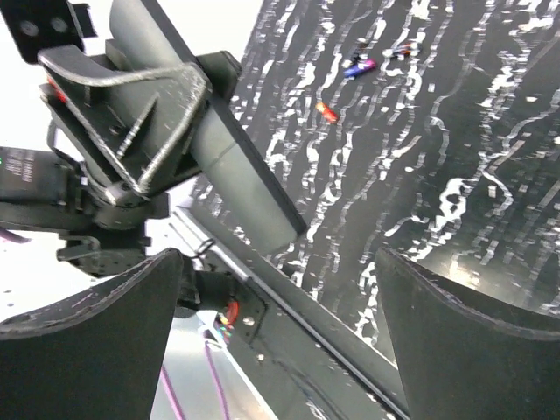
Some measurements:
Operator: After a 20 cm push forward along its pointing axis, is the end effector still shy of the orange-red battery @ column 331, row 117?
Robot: Yes
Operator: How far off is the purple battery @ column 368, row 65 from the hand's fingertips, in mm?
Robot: 383 mm
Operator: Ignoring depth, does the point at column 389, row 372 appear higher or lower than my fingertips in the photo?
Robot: Lower
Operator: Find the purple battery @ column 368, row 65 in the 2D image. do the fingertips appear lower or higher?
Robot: Lower
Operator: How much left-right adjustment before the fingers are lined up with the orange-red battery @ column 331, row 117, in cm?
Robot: Right: 7.0 cm
